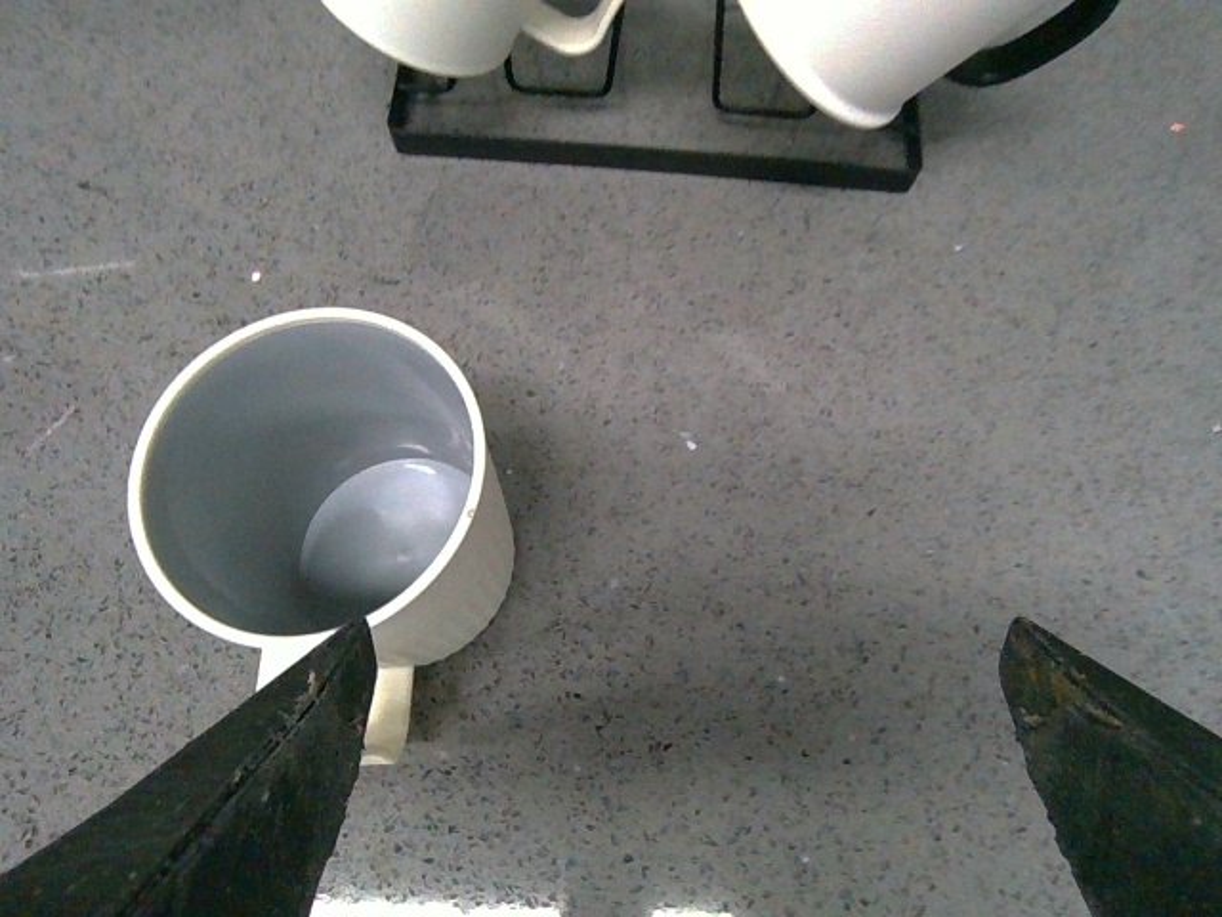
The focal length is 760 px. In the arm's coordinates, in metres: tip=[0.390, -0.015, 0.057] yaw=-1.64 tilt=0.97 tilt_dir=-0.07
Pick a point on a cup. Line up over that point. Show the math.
Cup: at (316, 488)
Spot straight below the gripper: (633, 752)
Offset right in the image ≈ -0.109 m
Offset up in the image ≈ 0.082 m
Image right, in the arm's axes = (cos(yaw), sin(yaw)) = (cos(-1.64), sin(-1.64)) = (-0.069, -0.998)
Image up, in the arm's axes = (-sin(yaw), cos(yaw)) = (0.998, -0.069)
Move = offset right × image right + offset up × image up = -0.109 × (-0.069, -0.998) + 0.082 × (0.998, -0.069) = (0.089, 0.103) m
Target = tip + move = (0.390, -0.015) + (0.089, 0.103) = (0.479, 0.088) m
Length of the move = √(0.089² + 0.103²) = 0.136 m
Already lined up (within 0.02 m)? 0.136 ≥ 0.02, so no
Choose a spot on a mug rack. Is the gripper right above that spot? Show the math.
Mug rack: at (655, 104)
Spot straight below the gripper: (633, 752)
Offset right in the image ≈ 0.009 m
Offset up in the image ≈ 0.267 m
Image right, in the arm's axes = (cos(yaw), sin(yaw)) = (cos(-1.64), sin(-1.64)) = (-0.069, -0.998)
Image up, in the arm's axes = (-sin(yaw), cos(yaw)) = (0.998, -0.069)
Move = offset right × image right + offset up × image up = 0.009 × (-0.069, -0.998) + 0.267 × (0.998, -0.069) = (0.266, -0.027) m
Target = tip + move = (0.390, -0.015) + (0.266, -0.027) = (0.656, -0.042) m
Length of the move = √(0.266² + (-0.027)²) = 0.267 m
Lined up (within 0.02 m)? 0.267 ≥ 0.02, so no
